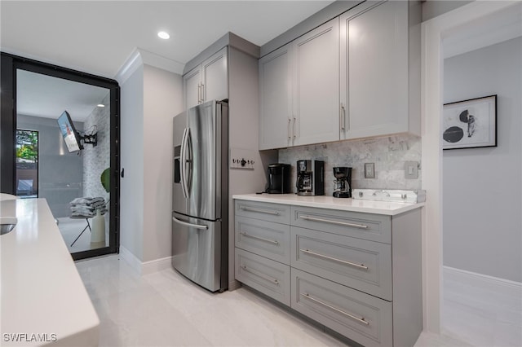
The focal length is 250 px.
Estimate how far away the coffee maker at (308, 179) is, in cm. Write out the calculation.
Edges: (310, 159), (310, 195)
Actual size ~ 34.6 cm
Size in the image = 195 - 159 = 36 px
Distance = focal length * actual size / size in the image = 250 * 34.6 / 36 = 240.3 cm
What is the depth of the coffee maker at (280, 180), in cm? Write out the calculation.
Edges: (278, 163), (278, 193)
Actual size ~ 32.3 cm
Size in the image = 193 - 163 = 30 px
Distance = focal length * actual size / size in the image = 250 * 32.3 / 30 = 269.2 cm
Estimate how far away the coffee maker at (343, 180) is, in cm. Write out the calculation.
Edges: (342, 166), (342, 197)
Actual size ~ 27.2 cm
Size in the image = 197 - 166 = 31 px
Distance = focal length * actual size / size in the image = 250 * 27.2 / 31 = 219.4 cm
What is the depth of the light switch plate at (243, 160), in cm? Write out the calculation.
Edges: (229, 158), (255, 158)
Actual size ~ 26.8 cm
Size in the image = 255 - 229 = 26 px
Distance = focal length * actual size / size in the image = 250 * 26.8 / 26 = 257.7 cm
